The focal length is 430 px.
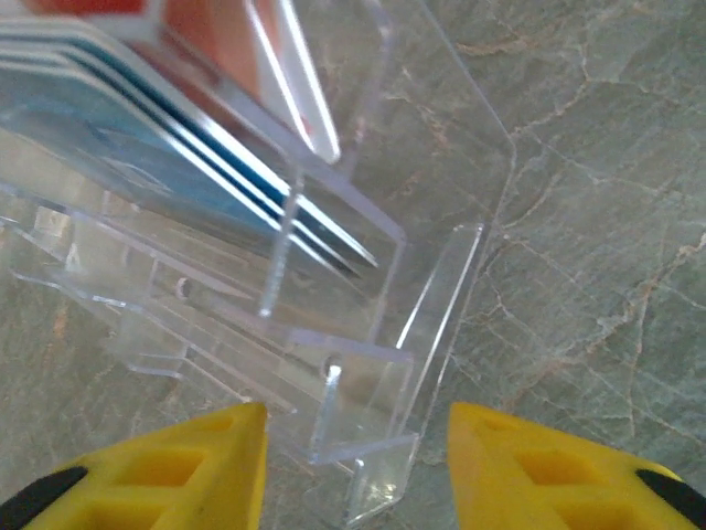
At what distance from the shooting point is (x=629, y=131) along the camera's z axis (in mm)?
99

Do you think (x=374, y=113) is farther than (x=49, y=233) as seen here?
No

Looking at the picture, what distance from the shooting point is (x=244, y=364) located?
6.05 inches

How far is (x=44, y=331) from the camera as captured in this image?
235 millimetres

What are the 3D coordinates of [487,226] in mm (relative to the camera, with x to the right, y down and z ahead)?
(34, -9, 114)

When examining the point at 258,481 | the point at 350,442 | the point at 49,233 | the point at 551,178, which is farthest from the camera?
the point at 49,233

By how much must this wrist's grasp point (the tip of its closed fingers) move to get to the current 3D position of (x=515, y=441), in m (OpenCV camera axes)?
(0.026, -0.005, -0.021)

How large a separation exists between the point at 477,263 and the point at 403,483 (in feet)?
0.210

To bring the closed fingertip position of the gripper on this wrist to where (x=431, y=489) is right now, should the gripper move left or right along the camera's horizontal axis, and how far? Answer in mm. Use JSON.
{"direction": "right", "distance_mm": 20}

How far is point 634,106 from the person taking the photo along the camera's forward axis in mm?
99

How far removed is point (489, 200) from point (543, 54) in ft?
0.130

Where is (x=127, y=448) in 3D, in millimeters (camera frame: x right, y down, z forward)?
(-38, 31, 70)

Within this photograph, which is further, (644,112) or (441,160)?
(441,160)

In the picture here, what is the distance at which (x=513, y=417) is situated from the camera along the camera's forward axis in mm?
82

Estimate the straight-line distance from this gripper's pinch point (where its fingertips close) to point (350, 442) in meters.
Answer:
0.039

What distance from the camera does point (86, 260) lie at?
0.712 feet

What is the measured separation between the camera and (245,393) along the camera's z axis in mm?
152

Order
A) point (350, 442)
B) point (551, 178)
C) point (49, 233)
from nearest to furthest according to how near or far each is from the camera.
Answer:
point (551, 178) < point (350, 442) < point (49, 233)

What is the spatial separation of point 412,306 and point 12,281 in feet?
0.879

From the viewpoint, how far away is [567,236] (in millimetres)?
104

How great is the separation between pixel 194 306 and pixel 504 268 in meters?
0.117

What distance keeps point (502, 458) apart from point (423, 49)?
0.113 m

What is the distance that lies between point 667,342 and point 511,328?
3.2 cm

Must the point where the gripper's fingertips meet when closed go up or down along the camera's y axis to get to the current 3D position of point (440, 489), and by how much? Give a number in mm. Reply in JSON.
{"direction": "down", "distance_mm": 25}

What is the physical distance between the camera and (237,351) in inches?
6.13

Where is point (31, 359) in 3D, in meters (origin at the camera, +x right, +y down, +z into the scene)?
(-0.183, 0.055, 0.240)

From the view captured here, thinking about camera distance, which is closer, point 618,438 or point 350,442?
point 618,438
